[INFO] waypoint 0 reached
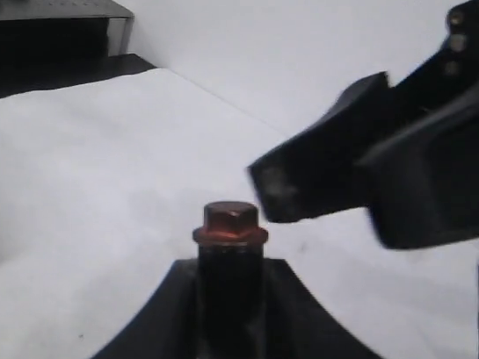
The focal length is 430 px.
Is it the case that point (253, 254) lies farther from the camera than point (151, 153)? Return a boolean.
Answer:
False
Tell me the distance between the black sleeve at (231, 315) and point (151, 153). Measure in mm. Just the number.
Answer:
434
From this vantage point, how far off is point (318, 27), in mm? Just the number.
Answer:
569
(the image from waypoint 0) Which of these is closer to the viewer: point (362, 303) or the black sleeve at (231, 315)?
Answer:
black sleeve at (231, 315)
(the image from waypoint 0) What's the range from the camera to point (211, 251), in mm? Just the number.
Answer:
103
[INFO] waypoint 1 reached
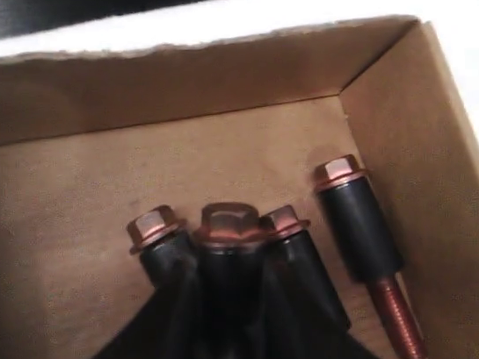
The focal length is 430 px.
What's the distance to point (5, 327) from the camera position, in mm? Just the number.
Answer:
138
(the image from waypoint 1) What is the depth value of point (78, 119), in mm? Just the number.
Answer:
149
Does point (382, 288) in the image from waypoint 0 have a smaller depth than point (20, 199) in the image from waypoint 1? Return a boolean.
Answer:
False
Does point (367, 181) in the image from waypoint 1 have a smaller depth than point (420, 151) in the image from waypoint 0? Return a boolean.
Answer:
False
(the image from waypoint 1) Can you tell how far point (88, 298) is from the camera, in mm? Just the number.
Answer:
145
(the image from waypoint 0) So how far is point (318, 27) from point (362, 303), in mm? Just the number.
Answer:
347
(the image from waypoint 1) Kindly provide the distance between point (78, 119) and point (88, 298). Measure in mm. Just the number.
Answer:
61
